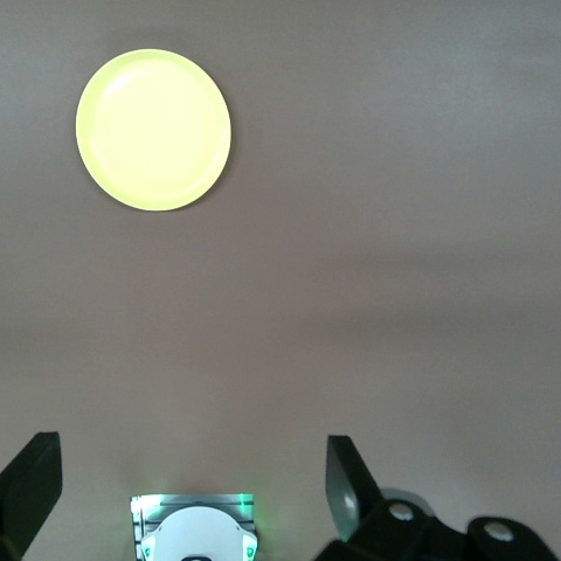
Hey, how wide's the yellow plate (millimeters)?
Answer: roughly 184 mm
